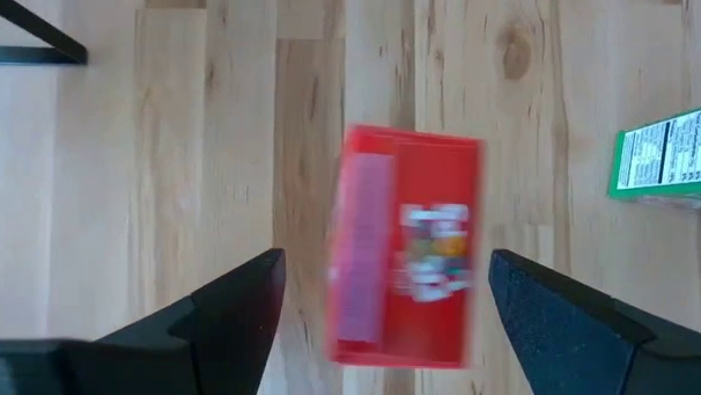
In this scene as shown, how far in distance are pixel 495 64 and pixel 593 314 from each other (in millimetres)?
211

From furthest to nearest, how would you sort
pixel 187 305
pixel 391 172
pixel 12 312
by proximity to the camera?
pixel 12 312 > pixel 391 172 > pixel 187 305

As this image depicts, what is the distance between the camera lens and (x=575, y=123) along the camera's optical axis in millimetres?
239

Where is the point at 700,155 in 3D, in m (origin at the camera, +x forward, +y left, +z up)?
(0.174, -0.168, 0.020)

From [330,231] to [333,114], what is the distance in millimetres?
74

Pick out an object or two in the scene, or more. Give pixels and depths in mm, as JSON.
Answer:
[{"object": "red box", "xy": [405, 246], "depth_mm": 110}]

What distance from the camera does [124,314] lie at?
0.755 feet

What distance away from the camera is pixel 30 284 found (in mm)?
230

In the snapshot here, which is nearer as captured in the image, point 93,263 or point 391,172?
point 391,172

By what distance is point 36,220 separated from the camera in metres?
0.232

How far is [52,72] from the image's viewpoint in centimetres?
23.7

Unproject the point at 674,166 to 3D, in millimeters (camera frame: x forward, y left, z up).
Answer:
(187, -168, 16)

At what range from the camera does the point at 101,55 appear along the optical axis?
0.238 m

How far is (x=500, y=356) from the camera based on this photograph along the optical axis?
23.2 cm

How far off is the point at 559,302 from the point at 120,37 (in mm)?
277

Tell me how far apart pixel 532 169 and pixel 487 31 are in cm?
9.4

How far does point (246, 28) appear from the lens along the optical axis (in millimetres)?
240
